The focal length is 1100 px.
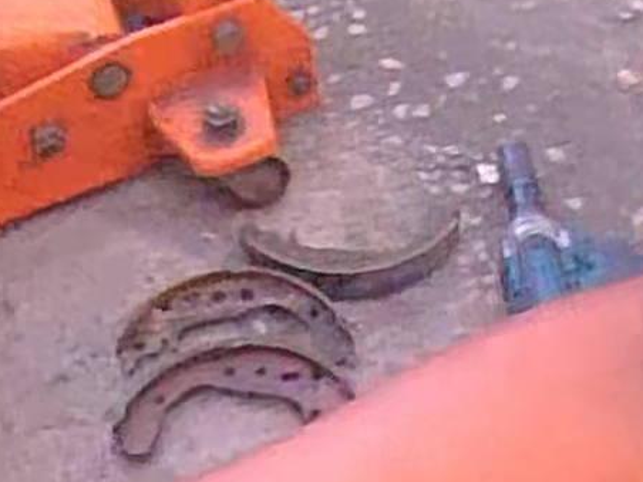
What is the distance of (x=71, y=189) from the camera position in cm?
91.6

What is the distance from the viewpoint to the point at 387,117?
3.156 ft

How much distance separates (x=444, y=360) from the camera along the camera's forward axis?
0.369m

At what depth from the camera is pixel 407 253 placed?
2.768 feet

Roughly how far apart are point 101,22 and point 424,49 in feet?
1.016

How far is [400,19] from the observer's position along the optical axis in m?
1.029

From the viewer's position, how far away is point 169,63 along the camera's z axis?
33.28 inches

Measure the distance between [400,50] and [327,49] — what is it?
2.62 inches

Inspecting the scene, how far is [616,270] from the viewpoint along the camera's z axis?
0.831 m

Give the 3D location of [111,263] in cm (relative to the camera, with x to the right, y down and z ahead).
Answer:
(-16.7, 1.8, 88.4)

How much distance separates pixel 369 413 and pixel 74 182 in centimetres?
59.8

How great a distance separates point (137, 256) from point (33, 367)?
4.69 inches

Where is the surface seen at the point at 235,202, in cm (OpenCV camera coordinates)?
(-6.8, -3.0, 87.2)

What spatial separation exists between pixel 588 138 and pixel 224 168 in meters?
0.306

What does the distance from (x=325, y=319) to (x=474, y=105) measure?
0.261 m

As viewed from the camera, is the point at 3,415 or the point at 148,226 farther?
the point at 148,226

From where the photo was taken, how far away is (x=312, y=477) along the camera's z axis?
1.165 ft

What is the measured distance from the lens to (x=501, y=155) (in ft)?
3.031

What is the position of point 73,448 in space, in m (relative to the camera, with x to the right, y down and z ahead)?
(-0.178, 0.150, 0.795)
